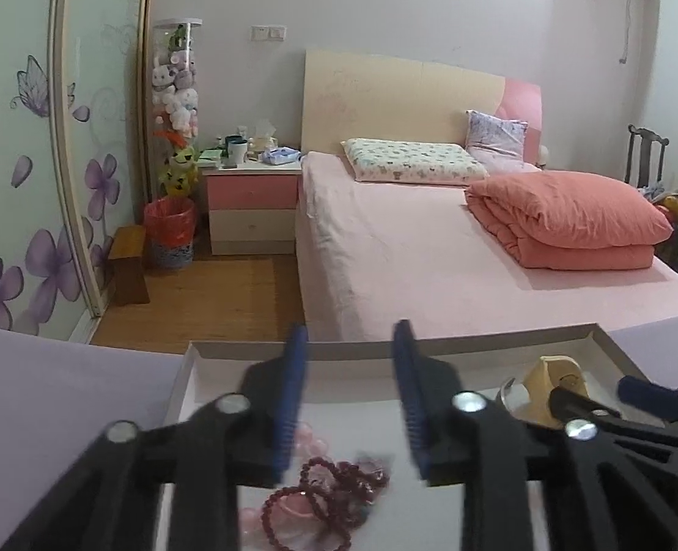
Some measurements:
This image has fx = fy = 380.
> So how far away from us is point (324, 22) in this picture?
Point (324, 22) sits about 1.645 metres away.
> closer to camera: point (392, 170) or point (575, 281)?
Point (575, 281) is nearer the lens.
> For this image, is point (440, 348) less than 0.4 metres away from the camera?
Yes.
